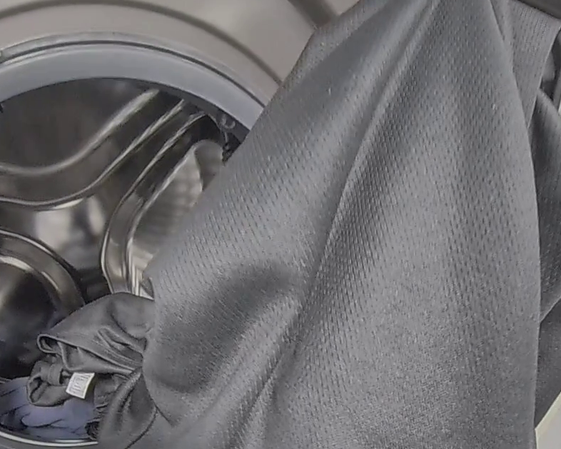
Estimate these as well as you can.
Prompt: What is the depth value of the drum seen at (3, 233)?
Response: 394 mm

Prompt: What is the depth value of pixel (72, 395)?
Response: 313 mm

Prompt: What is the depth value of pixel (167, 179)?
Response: 508 mm

